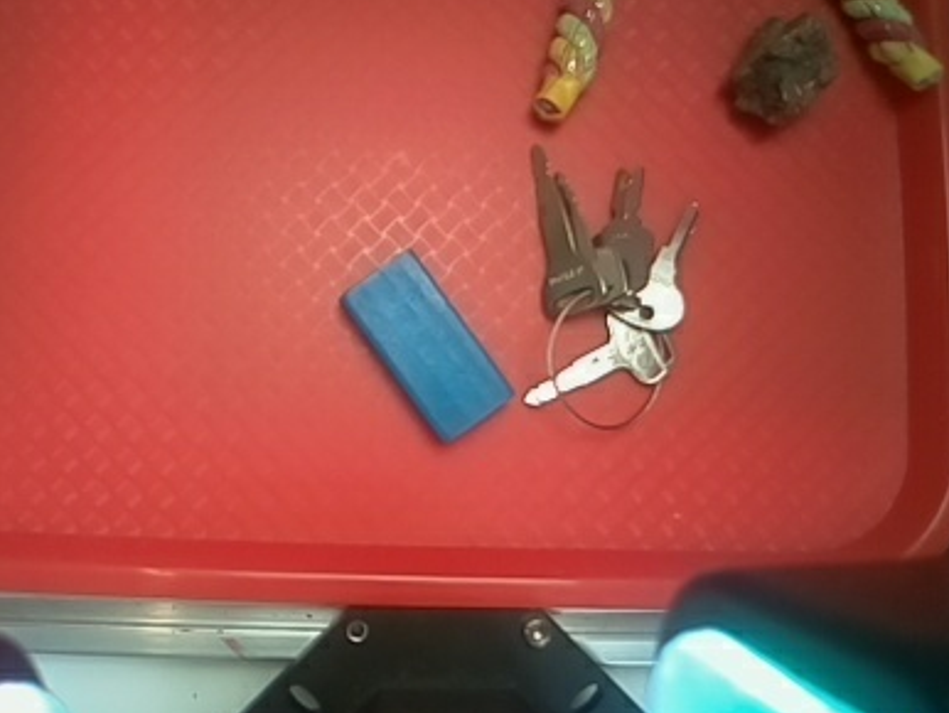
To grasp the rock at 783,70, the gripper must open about 0.038 m.
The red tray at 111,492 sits 0.287 m from the camera.
